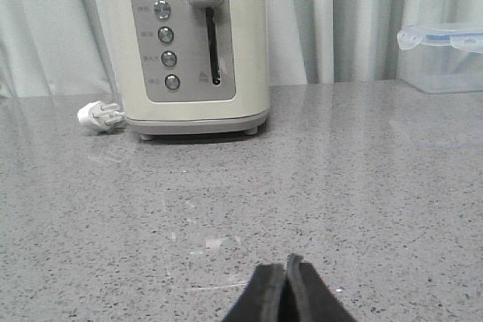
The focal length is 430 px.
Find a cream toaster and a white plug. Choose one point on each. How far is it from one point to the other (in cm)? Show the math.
Cream toaster: pixel (189, 57), depth: about 39.4 cm
White plug: pixel (101, 116), depth: about 46.3 cm
Gap in the image plane: about 11.6 cm
Depth gap = 46.3 - 39.4 = 6.9 cm
Straight-line distance = sqrt(gap in the image plane^2 + depth gap^2) = sqrt(11.6^2 + 6.9^2) = 13.5 cm
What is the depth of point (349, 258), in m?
0.256
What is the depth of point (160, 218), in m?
0.304
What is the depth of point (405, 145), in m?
0.421
